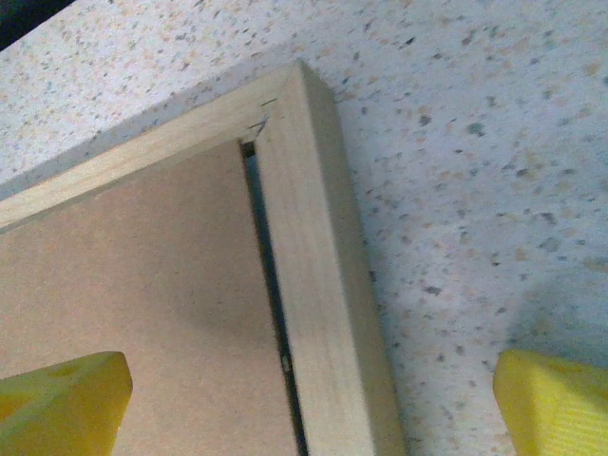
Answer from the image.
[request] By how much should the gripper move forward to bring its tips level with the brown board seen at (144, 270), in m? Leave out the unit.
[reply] 0.036
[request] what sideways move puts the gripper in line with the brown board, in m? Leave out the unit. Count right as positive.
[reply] -0.054
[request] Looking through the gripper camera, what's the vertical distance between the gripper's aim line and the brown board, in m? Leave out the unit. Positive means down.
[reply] -0.007
